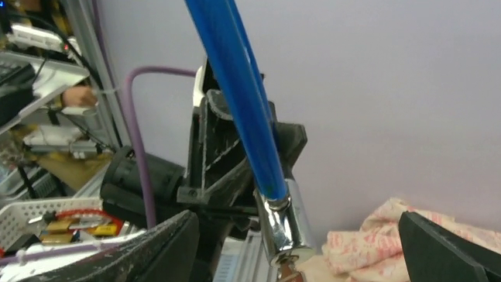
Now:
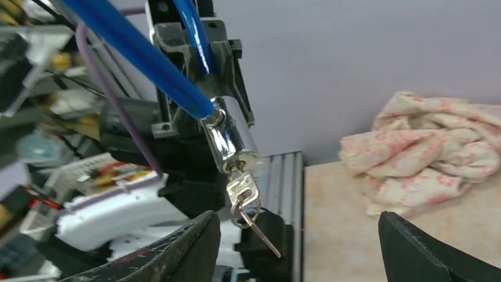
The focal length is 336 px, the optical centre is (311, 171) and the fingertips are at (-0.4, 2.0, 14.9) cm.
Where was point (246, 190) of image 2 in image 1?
out of view
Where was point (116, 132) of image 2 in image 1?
[121, 185]
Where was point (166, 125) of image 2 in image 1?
[193, 191]
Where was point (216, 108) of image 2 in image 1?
[286, 192]
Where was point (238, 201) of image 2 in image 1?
out of view
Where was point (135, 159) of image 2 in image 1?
[130, 219]
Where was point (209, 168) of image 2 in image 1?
[210, 245]
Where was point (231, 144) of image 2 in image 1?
[290, 234]
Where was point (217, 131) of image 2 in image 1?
[278, 216]
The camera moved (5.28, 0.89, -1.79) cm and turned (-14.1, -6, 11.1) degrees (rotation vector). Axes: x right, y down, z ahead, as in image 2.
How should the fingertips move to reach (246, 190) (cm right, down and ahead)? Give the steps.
Match in image 1: out of view, so can't triangulate
Estimated depth ≈ 18.4 cm
Right of the camera = (x - centre x) × depth / focal length = (246 - 311) × 18.4 / 336 = -3.6 cm
Down from the camera = (y - centre y) × depth / focal length = (190 - 171) × 18.4 / 336 = 1.0 cm
From the fingertips = (right, down, depth) - fingertips = (-3.6, 1.0, 18.4) - (-0.4, 2.0, 14.9) = (-3.2, -1.0, 3.5) cm
Between the fingers? no
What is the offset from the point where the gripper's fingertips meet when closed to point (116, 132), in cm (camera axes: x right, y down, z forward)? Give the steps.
Match in image 1: (121, 185)
Lens distortion: small
Corrected for the turn = (121, 185) rotated by (14.1, 6, -11.1) degrees = (162, 135)
Disparity in x = 162 - 116 = 46 px
Pixels from centre = 162 - 311 = -149 px
Depth = (focal length × move right - pixels from centre × move ahead) / disparity = (336 × 5.28 - (-149) × (-1.79)) / 46 = (1774.08 - 266.71) / 46 = 1507.37 / 46 = 32.8 cm
Right of the camera ≈ -19.2 cm
Down from the camera ≈ -3.8 cm
From the fingertips = (right, down, depth) - fingertips = (-19.2, -3.8, 32.8) - (-0.4, 2.0, 14.9) = (-18.8, -5.8, 17.9) cm
Between the fingers? no
